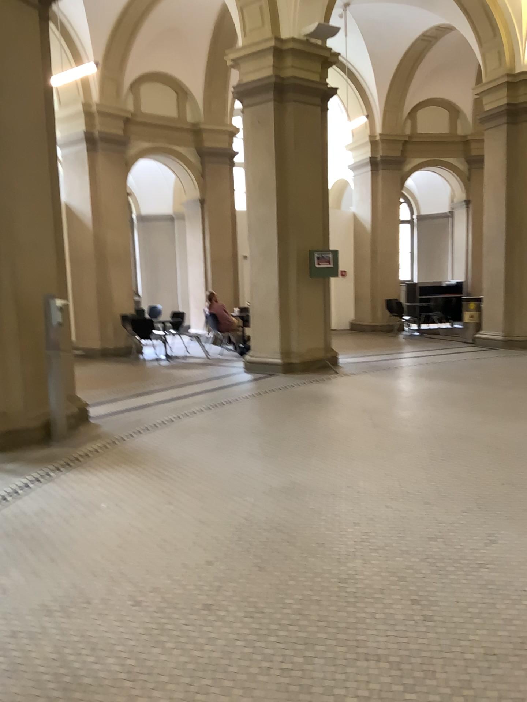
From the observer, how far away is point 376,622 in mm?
2391

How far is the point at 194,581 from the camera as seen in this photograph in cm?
276

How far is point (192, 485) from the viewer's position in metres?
4.02

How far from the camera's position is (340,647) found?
224 centimetres

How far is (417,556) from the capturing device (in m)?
2.92

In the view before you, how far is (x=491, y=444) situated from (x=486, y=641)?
264 cm

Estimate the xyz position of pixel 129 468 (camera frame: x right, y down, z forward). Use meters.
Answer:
(-1.02, 0.90, 4.38)

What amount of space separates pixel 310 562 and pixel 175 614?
74cm

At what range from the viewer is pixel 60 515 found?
3.59 metres

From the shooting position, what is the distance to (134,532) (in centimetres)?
332

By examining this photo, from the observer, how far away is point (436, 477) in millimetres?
4039

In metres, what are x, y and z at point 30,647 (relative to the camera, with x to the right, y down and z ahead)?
(-0.93, 1.18, 2.31)

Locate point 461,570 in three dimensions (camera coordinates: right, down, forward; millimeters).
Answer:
(935, 1055, 2781)

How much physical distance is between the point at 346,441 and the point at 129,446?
5.97ft

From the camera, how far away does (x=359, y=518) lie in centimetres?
341

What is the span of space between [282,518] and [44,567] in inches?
52.0
